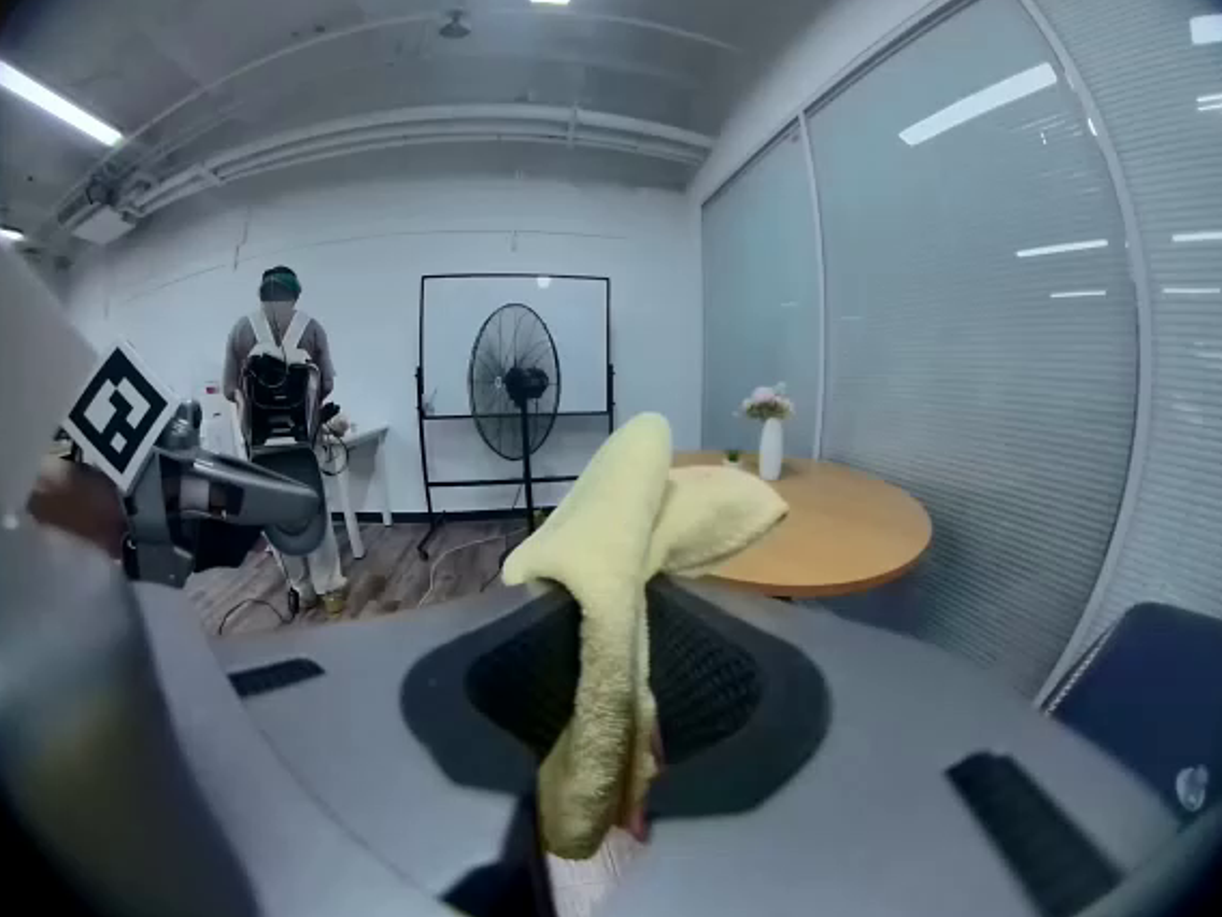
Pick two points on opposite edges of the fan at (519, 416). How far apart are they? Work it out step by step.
Physical span: about 42.8 cm
Edge pixels: (474, 416), (556, 416)
Span in pixels = 556 - 474 = 82 px
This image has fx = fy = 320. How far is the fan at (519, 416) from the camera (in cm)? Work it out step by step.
Depth = focal length * physical span / span in pixels = 320 * 42.8 / 82 = 167.0 cm
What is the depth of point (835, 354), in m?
1.203
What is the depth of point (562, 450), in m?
2.255
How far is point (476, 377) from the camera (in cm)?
155.3
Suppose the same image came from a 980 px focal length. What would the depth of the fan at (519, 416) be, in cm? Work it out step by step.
Depth = focal length * physical span / span in pixels = 980 * 42.8 / 82 = 511.5 cm
